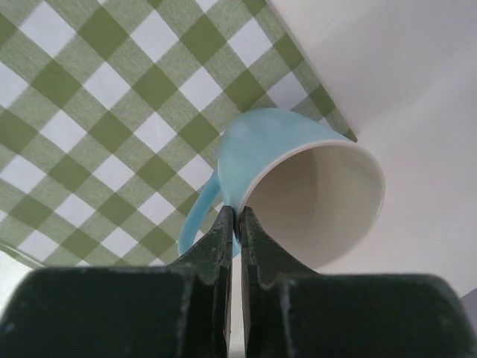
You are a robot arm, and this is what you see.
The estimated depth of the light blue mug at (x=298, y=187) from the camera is 22 cm.
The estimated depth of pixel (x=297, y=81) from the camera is 23 cm.
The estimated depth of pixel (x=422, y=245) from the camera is 34 cm.
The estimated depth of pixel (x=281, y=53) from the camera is 22 cm.
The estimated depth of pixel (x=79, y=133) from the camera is 22 cm.
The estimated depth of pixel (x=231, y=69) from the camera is 22 cm.
